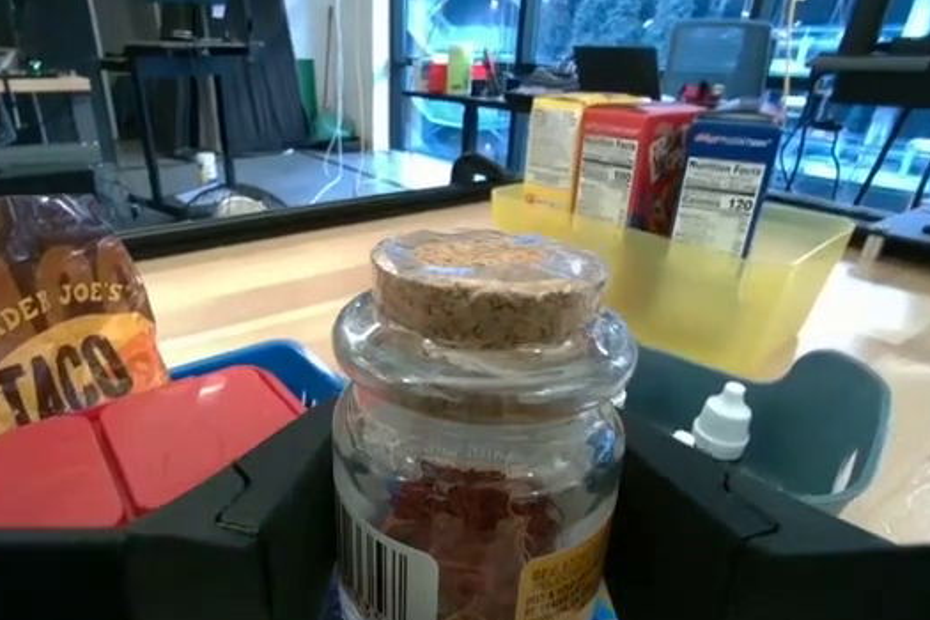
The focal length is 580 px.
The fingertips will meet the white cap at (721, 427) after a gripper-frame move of 97 mm right, 45 mm down and 73 mm forward.
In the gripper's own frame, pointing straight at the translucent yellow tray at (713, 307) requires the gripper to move down.
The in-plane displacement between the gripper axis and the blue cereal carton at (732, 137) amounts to 155 mm right and 44 mm up.
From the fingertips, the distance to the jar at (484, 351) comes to 47 mm.
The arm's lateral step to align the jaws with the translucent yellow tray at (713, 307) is 145 mm right.
